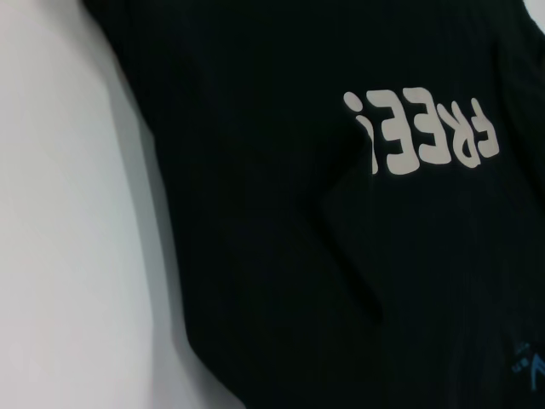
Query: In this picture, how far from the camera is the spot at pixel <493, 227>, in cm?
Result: Depth: 35.7 centimeters.
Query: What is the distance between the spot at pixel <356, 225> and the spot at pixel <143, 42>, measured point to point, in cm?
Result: Around 12.7 centimeters.
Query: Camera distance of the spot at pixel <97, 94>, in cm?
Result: That's 20.0 centimeters.
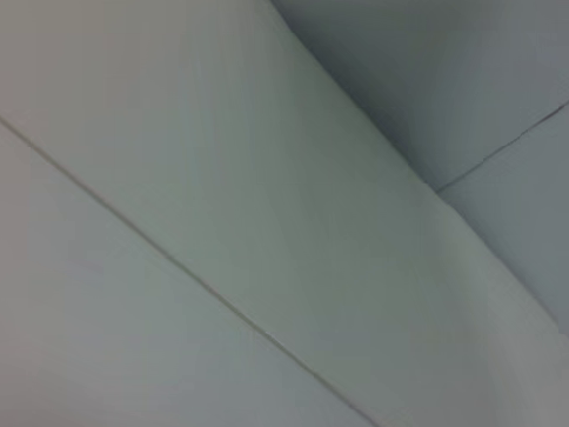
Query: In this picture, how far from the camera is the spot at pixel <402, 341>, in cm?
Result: Depth: 51.8 centimeters.
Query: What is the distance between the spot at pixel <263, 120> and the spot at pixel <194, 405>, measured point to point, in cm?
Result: Around 33.1 centimeters.
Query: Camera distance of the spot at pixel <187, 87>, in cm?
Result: That's 48.0 centimeters.
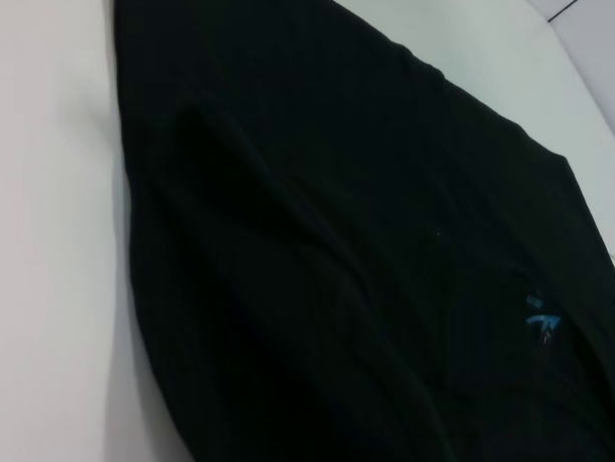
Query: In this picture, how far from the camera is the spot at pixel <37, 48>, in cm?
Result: Depth: 22.7 centimeters.
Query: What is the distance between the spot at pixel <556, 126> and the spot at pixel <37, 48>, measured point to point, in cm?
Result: Around 63.2 centimeters.
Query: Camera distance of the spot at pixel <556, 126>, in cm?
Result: That's 72.4 centimeters.
